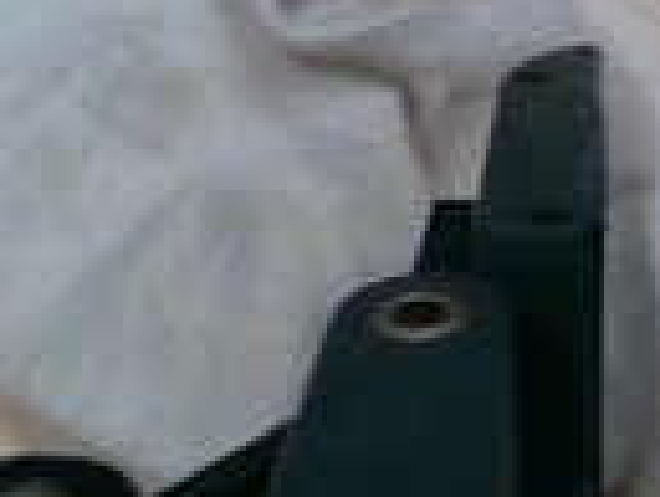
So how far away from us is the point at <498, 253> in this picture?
Approx. 0.074 m
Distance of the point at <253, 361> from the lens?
Approx. 0.122 m
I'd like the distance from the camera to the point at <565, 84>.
Approx. 0.094 m
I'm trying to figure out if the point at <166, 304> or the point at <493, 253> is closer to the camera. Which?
The point at <493, 253>
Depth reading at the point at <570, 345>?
Approx. 0.074 m
